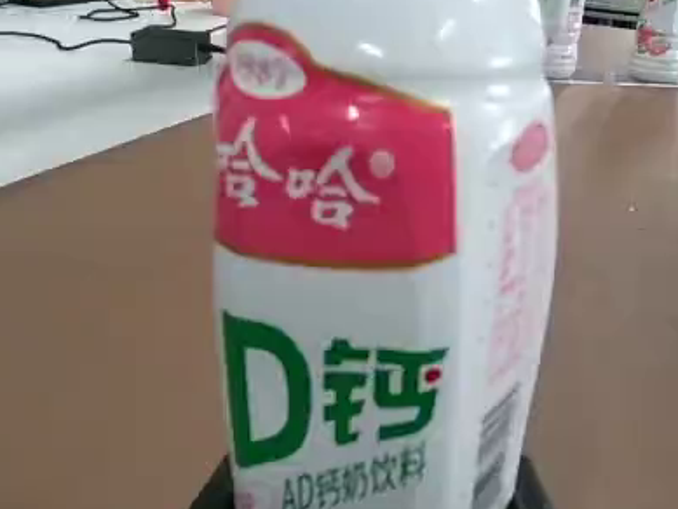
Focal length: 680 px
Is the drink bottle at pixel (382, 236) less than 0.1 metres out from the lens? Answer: Yes
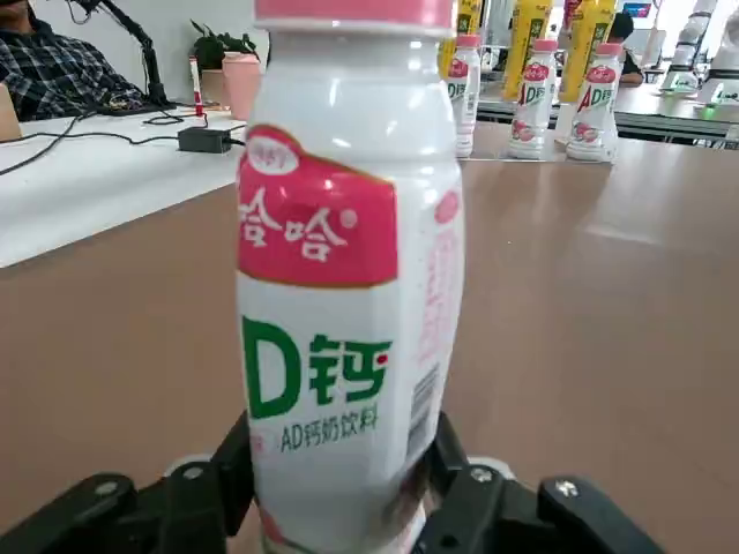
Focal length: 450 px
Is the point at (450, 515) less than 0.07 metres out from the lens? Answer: No
